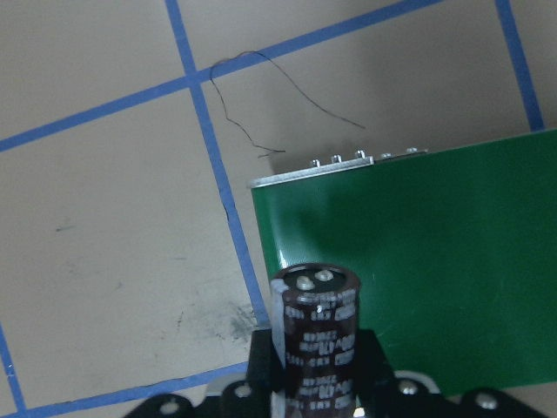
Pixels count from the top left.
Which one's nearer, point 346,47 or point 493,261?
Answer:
point 493,261
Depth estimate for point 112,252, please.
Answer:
34.7 cm
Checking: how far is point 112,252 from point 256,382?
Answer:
26.8 cm
